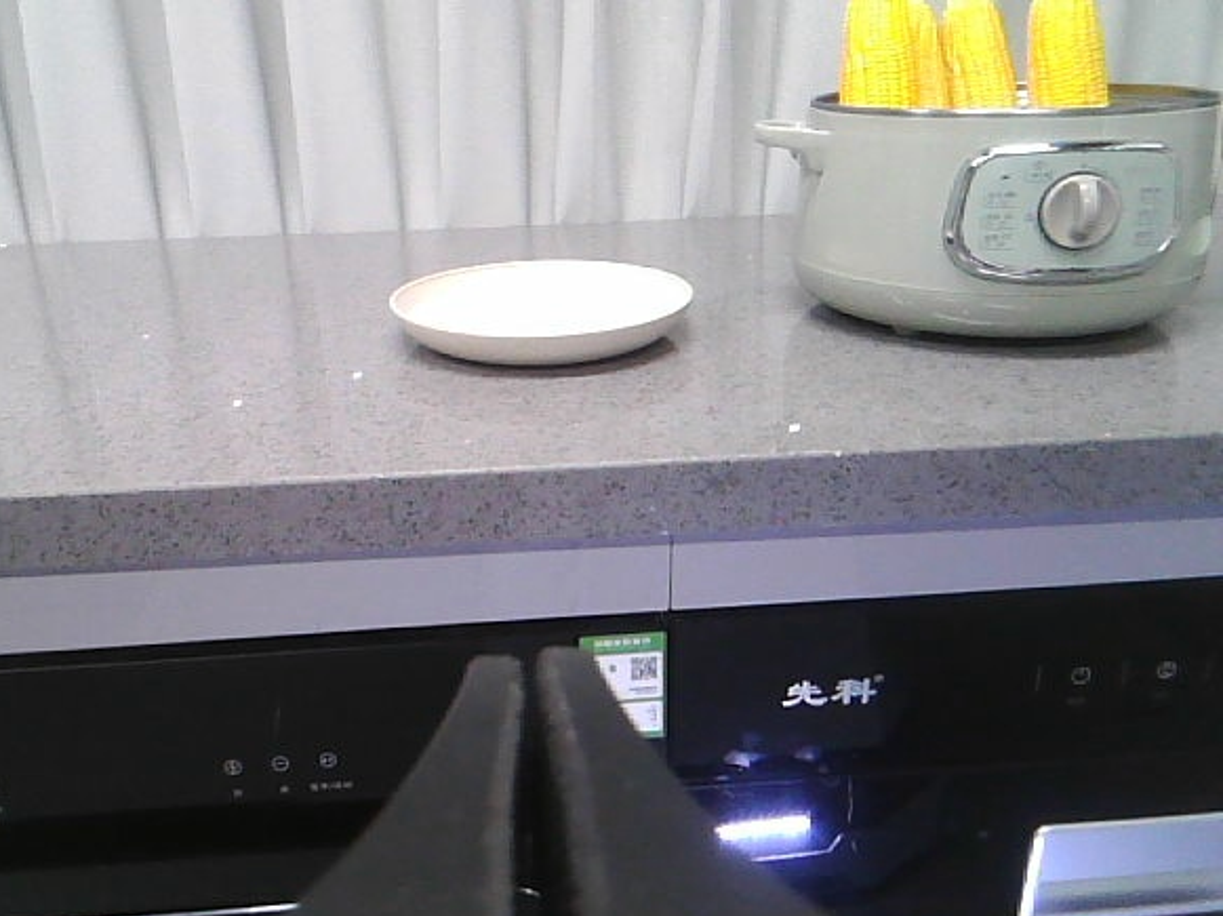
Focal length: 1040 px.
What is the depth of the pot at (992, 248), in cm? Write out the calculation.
Real span ≈ 12.4 cm
Edge pixels: (988, 111), (996, 336)
Span in the image = sqrt((996 - 988)^2 + (336 - 111)^2) = 225 px
Depth = focal length * real span / span in the image = 1040 * 12.4 / 225 = 57.3 cm
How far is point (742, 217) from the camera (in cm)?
107.8
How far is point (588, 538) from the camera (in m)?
0.508
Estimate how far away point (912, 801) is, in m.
0.585
